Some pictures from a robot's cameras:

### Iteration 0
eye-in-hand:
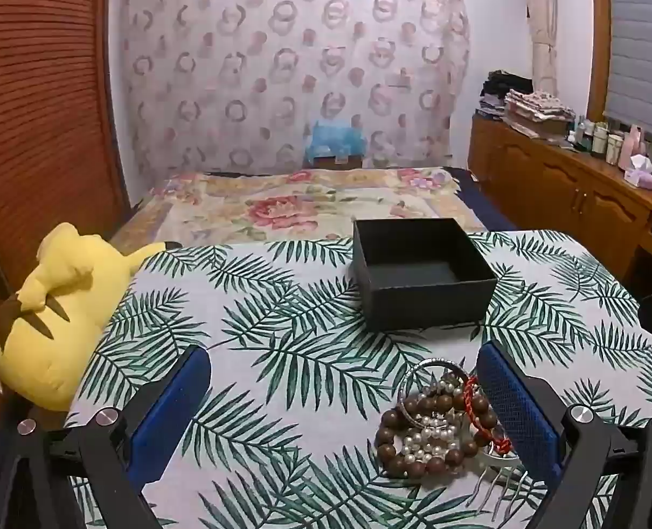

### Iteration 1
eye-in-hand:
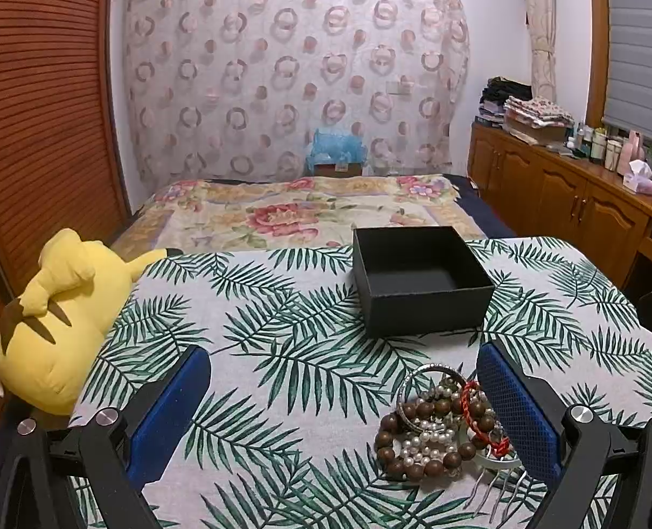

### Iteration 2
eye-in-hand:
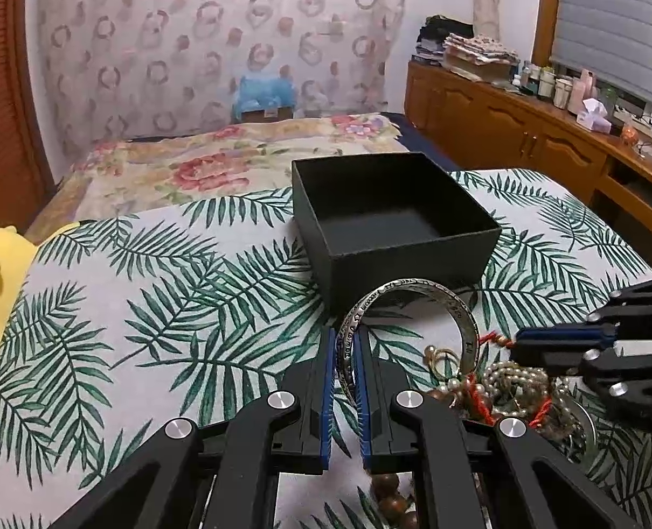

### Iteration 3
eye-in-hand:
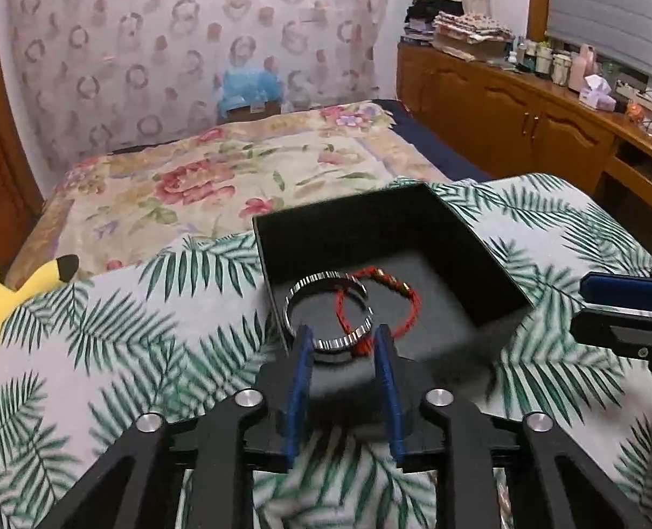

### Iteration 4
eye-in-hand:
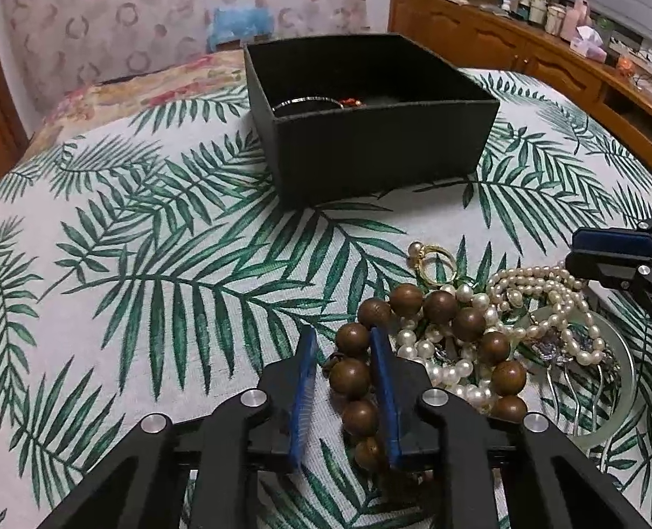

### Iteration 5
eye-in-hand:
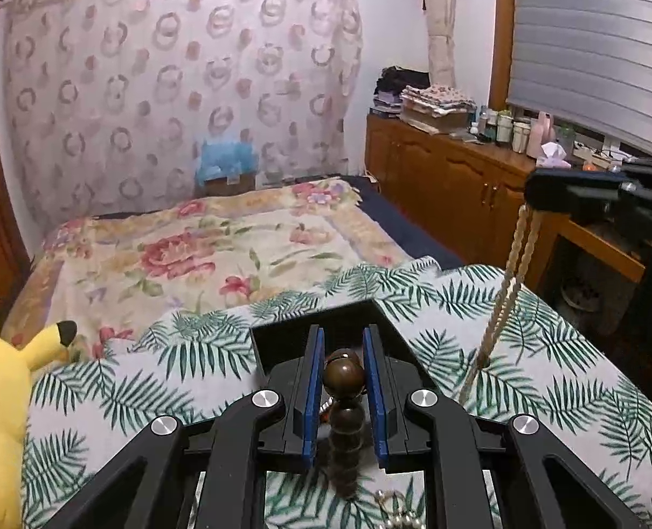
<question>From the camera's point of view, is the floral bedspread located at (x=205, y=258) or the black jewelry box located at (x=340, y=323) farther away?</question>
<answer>The floral bedspread</answer>
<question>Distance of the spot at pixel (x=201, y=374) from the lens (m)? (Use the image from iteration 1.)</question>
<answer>0.1 m</answer>
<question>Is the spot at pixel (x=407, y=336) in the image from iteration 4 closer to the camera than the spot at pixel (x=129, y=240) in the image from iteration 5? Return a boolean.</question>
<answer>True</answer>
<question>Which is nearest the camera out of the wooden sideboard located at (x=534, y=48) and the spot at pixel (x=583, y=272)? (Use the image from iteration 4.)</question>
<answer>The spot at pixel (x=583, y=272)</answer>
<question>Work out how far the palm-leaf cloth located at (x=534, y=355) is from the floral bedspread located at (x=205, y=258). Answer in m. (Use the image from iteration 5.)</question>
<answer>0.9 m</answer>
